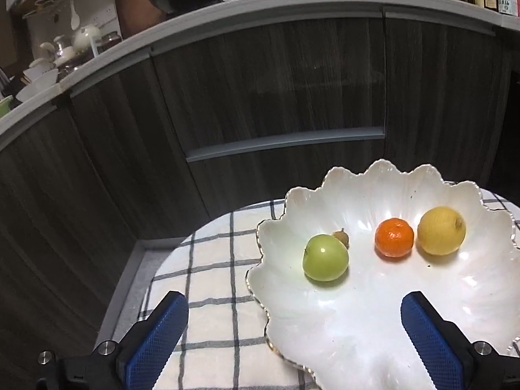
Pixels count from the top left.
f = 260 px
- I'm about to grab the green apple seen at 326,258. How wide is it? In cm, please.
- 4.7 centimeters
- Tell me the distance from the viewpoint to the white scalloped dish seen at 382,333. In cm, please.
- 22.5 centimeters
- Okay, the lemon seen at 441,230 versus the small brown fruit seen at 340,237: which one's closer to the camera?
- the lemon
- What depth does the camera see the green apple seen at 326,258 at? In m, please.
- 0.251 meters
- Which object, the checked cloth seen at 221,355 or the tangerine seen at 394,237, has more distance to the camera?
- the tangerine
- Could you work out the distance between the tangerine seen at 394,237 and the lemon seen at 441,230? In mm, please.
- 53 millimeters
